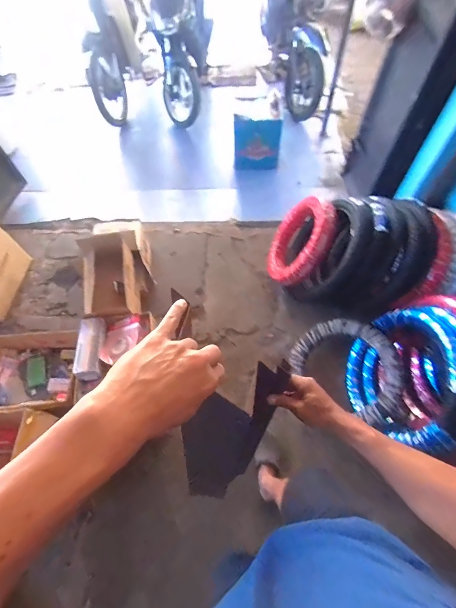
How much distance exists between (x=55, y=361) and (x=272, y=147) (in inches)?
82.02

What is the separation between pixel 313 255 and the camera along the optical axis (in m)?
1.444

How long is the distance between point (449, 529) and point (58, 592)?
1.567 m

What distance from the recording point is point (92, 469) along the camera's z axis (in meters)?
0.200

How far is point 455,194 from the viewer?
1.329m

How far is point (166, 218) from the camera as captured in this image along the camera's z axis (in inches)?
107.40

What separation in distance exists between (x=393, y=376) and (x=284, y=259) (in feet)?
2.987

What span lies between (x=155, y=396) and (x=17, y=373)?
167.7cm

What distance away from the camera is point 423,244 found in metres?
1.326

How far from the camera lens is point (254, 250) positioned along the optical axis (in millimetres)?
2023

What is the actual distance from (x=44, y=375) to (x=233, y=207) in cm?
166.7

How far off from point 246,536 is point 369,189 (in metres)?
1.955

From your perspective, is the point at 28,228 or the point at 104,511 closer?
the point at 104,511

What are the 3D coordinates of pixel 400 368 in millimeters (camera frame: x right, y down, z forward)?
(713, 265, 1245)

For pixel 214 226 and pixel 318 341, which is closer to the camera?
pixel 318 341

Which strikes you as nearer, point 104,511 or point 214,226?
point 104,511

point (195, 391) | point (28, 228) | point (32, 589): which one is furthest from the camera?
point (28, 228)

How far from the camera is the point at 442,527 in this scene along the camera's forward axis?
0.381m

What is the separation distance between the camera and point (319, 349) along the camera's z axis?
1.498m

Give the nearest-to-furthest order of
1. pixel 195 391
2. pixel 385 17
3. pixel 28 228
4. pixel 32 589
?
1. pixel 195 391
2. pixel 32 589
3. pixel 385 17
4. pixel 28 228

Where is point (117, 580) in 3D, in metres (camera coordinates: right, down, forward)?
(-0.459, 1.143, 1.247)

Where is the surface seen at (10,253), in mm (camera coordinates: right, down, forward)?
(-1312, -306, 1820)

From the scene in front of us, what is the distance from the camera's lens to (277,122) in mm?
2159
